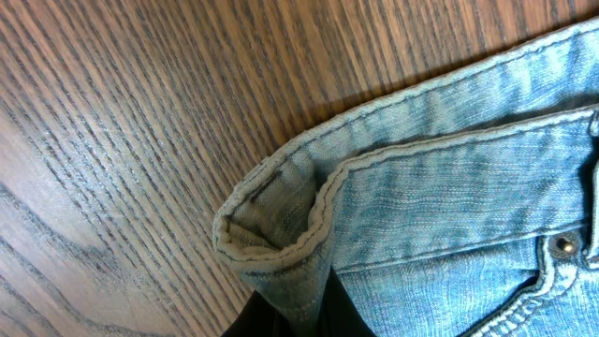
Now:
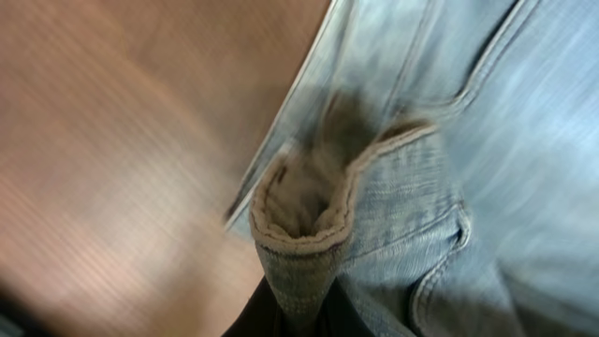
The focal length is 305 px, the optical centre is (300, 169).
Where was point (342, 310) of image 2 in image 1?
on the gripper
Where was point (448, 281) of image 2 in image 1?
out of view
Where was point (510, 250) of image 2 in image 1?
out of view
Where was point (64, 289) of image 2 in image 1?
out of view
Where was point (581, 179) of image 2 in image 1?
out of view
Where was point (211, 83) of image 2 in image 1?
[63, 61]
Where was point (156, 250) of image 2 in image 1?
out of view
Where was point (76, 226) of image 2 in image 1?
out of view
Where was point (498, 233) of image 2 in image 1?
out of view
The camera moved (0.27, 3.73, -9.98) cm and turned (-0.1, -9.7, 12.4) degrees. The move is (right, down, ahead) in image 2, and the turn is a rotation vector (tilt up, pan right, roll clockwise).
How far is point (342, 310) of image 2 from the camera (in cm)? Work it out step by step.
Same point in image 1: it moves with the camera, so can't triangulate
Depth ≈ 6.4 cm
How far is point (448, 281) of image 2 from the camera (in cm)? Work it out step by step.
Same point in image 1: out of view, so can't triangulate
Depth ≈ 22.5 cm
